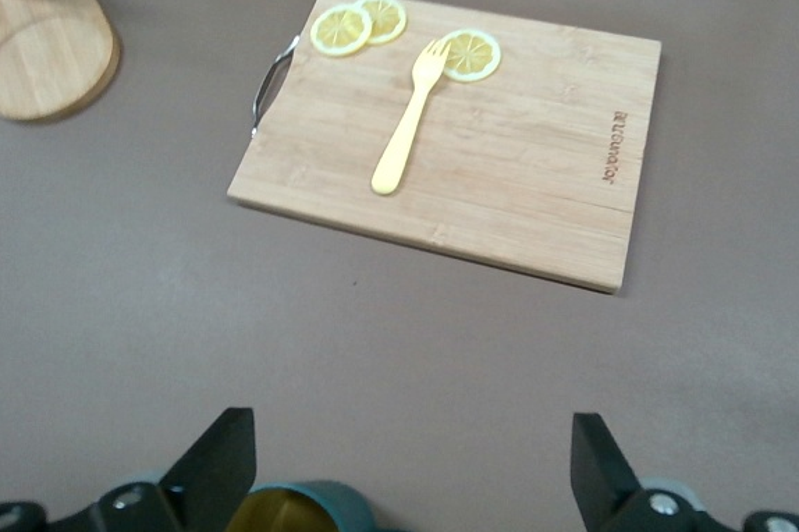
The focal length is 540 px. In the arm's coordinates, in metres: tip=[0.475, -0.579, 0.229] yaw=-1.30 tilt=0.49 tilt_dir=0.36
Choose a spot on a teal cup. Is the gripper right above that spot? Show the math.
Teal cup: pixel (306, 522)
Going straight down, the gripper lands at: (452, 452)
Offset right in the image ~ -0.097 m
Offset up in the image ~ -0.043 m
Image right, in the arm's axes = (cos(yaw), sin(yaw)) = (cos(-1.30), sin(-1.30)) = (0.267, -0.964)
Image up, in the arm's axes = (-sin(yaw), cos(yaw)) = (0.964, 0.267)
Move = offset right * image right + offset up * image up = -0.097 * (0.267, -0.964) + (-0.043) * (0.964, 0.267) = (-0.067, 0.082) m
Target = tip + move = (0.475, -0.579) + (-0.067, 0.082) = (0.408, -0.497) m
Length of the move = sqrt((-0.067)**2 + 0.082**2) = 0.106 m
Lined up (within 0.02 m)? 0.106 >= 0.02, so no
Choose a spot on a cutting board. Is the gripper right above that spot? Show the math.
Cutting board: pixel (519, 181)
Going straight down, the gripper lands at: (452, 452)
Offset right in the image ~ 0.058 m
Offset up in the image ~ 0.205 m
Image right, in the arm's axes = (cos(yaw), sin(yaw)) = (cos(-1.30), sin(-1.30)) = (0.267, -0.964)
Image up, in the arm's axes = (-sin(yaw), cos(yaw)) = (0.964, 0.267)
Move = offset right * image right + offset up * image up = 0.058 * (0.267, -0.964) + 0.205 * (0.964, 0.267) = (0.213, -0.001) m
Target = tip + move = (0.475, -0.579) + (0.213, -0.001) = (0.688, -0.580) m
Length of the move = sqrt(0.213**2 + (-0.001)**2) = 0.213 m
Lined up (within 0.02 m)? 0.213 >= 0.02, so no
